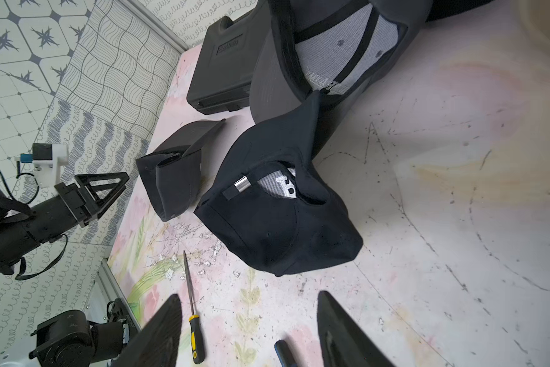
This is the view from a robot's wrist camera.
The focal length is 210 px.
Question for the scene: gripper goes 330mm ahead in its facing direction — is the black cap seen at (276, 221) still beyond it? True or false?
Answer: False.
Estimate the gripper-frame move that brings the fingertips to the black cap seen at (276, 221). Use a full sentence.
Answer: Using the gripper's own axes, the move from the fingertips to the black cap seen at (276, 221) is 40mm to the right, 85mm down and 178mm forward.
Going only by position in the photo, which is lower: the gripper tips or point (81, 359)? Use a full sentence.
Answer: Point (81, 359) is lower in the photo.
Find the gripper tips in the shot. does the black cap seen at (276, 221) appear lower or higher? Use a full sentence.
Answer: In the shot, the black cap seen at (276, 221) appears higher than the gripper tips.
